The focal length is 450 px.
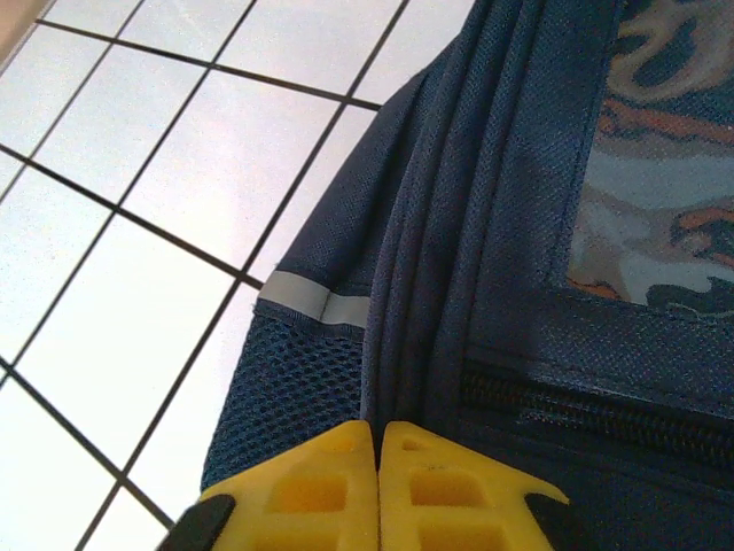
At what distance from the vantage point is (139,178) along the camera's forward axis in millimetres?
253

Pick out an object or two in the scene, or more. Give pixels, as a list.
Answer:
- bag (516,346)

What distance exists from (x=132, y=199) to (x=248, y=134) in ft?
0.248

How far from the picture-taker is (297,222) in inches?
8.17

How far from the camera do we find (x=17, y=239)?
0.270 meters

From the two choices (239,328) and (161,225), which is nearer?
(239,328)

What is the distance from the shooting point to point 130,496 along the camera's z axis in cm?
18.9

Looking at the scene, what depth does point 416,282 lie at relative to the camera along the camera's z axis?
0.345 feet

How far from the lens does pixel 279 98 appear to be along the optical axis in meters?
0.238

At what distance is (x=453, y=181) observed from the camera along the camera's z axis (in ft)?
0.370

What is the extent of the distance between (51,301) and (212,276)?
10.4cm

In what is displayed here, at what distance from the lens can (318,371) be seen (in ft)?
0.421

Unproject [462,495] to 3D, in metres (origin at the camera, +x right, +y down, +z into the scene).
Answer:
(0.015, 0.034, 0.072)

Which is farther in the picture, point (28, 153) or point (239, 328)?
point (28, 153)

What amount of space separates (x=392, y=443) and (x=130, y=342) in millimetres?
181

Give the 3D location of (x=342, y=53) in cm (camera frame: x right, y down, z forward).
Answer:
(-1.3, -11.8, 23.4)

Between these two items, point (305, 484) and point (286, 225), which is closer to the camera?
point (305, 484)

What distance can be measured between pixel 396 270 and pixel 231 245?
5.34 inches
